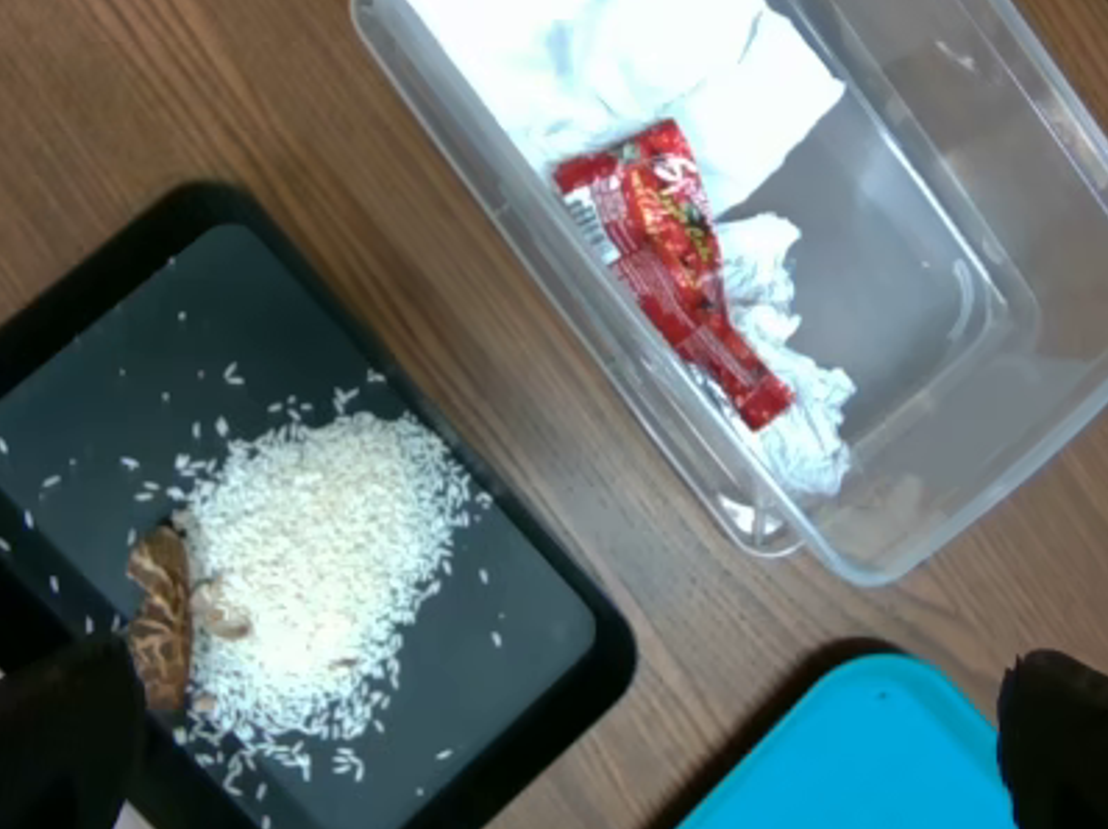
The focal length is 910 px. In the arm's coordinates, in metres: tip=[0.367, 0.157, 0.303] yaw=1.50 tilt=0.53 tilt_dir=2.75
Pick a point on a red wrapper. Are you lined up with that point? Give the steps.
Red wrapper: pixel (633, 187)
Going straight down, the gripper lands at: (448, 471)
Gap right in the picture: about 0.072 m
Gap up in the picture: about 0.120 m
Picture right, in the arm's axes = (cos(yaw), sin(yaw)) = (cos(1.50), sin(1.50)) = (0.071, 0.997)
Picture up, in the arm's axes = (-sin(yaw), cos(yaw)) = (-0.997, 0.071)
Move = gap right * picture right + gap up * picture up = 0.072 * (0.071, 0.997) + 0.120 * (-0.997, 0.071) = (-0.115, 0.080) m
Goal = tip + move = (0.367, 0.157) + (-0.115, 0.080) = (0.252, 0.237) m
Distance to move = sqrt((-0.115)^2 + 0.080^2) = 0.140 m
Lined up (within 0.02 m)? 0.140 >= 0.02, so no
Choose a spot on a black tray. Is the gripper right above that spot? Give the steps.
Black tray: pixel (87, 388)
Going straight down, the gripper lands at: (448, 471)
Gap right in the picture: about -0.151 m
Gap up in the picture: about 0.034 m
Picture right, in the arm's axes = (cos(yaw), sin(yaw)) = (cos(1.50), sin(1.50)) = (0.071, 0.997)
Picture up, in the arm's axes = (-sin(yaw), cos(yaw)) = (-0.997, 0.071)
Move = gap right * picture right + gap up * picture up = -0.151 * (0.071, 0.997) + 0.034 * (-0.997, 0.071) = (-0.045, -0.148) m
Goal = tip + move = (0.367, 0.157) + (-0.045, -0.148) = (0.322, 0.009) m
Distance to move = sqrt((-0.045)^2 + (-0.148)^2) = 0.155 m
Lined up (within 0.02 m)? 0.155 >= 0.02, so no
